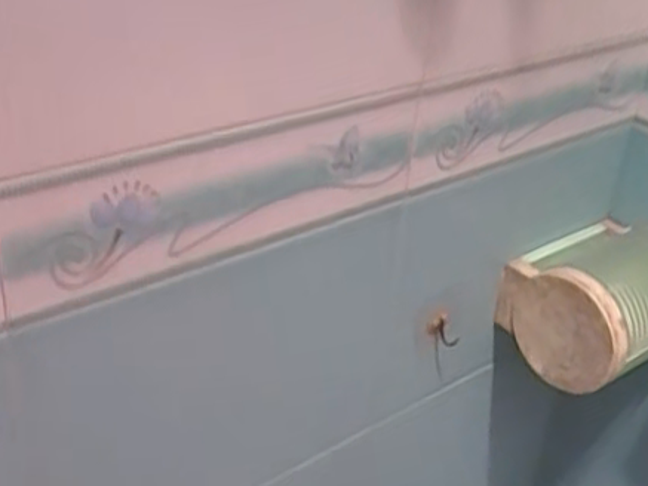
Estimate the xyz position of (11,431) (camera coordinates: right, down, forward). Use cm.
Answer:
(-20.0, 12.1, 58.0)

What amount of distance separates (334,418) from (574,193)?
0.339 metres

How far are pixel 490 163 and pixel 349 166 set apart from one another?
0.182m

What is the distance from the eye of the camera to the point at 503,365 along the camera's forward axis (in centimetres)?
103.6

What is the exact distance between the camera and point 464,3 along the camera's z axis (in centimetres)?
67.3

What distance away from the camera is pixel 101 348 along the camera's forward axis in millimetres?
599

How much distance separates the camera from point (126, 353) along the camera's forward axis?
2.032 ft

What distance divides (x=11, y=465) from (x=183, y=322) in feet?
0.483

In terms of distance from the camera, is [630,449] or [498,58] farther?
[630,449]

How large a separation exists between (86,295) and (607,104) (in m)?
0.555

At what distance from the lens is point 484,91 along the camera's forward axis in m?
0.760

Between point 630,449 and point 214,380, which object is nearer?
point 214,380

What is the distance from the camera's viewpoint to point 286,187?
638mm

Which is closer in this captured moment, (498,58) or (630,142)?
(498,58)

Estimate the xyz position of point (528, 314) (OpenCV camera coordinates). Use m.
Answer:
(0.207, 0.073, 0.893)

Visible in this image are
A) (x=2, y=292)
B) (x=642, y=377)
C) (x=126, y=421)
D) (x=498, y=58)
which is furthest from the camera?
(x=642, y=377)

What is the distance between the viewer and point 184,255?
23.98 inches

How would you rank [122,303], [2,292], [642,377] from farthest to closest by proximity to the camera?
1. [642,377]
2. [122,303]
3. [2,292]

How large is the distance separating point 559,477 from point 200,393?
657 mm

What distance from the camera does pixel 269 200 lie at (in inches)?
24.95

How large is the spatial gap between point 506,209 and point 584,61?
0.525ft

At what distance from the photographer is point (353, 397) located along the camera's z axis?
0.840m

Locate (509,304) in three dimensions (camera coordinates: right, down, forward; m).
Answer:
(0.191, 0.064, 0.912)
